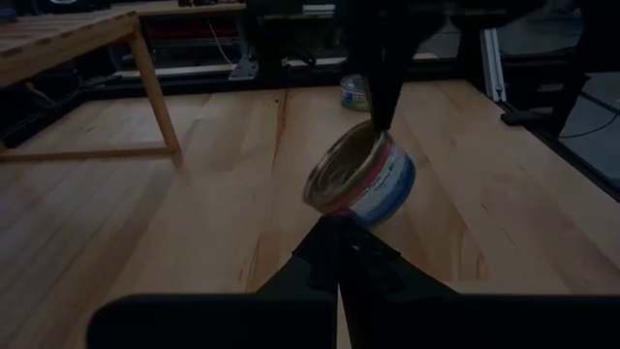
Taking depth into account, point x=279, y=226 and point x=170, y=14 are 281.0 cm apart.
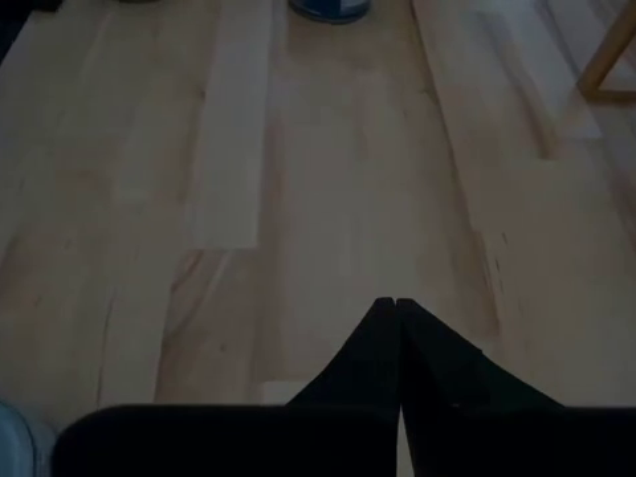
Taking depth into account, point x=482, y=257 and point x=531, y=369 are 7.2 cm apart.
